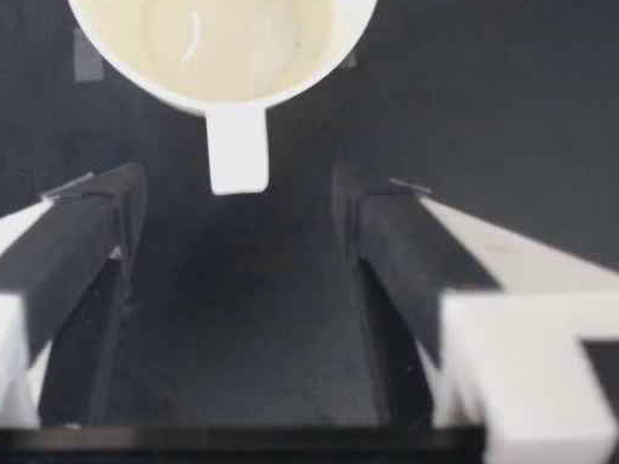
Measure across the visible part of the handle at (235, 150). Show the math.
Actual size ≈ 1.6 cm
Edges: (207, 152), (267, 148)
Size in the image = √((267 - 207)² + (152 - 148)²) = 60 px
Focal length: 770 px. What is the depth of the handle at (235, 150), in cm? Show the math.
Distance = focal length × actual size / size in the image = 770 × 1.6 / 60 = 20.5 cm
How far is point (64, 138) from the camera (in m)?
0.27
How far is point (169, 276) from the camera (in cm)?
26.8
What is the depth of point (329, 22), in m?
0.24
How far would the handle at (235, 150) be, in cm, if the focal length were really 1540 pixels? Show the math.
Distance = focal length × actual size / size in the image = 1540 × 1.6 / 60 = 41.1 cm
